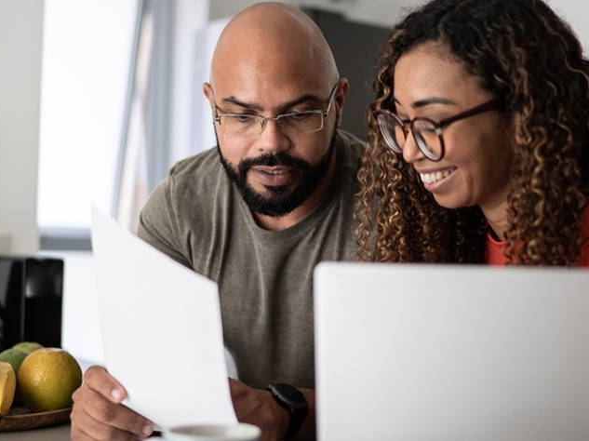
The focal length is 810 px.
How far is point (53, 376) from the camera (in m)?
1.221
